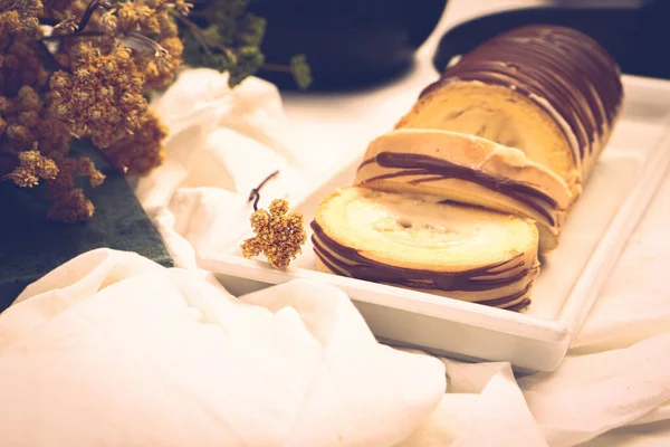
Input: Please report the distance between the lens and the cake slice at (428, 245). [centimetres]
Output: 48.0
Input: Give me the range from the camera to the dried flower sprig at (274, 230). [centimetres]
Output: 47.2
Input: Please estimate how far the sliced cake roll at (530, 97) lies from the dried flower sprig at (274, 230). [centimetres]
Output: 14.5
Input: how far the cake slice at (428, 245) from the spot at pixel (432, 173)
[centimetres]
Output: 3.8
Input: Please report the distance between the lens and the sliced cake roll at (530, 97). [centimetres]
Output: 54.4
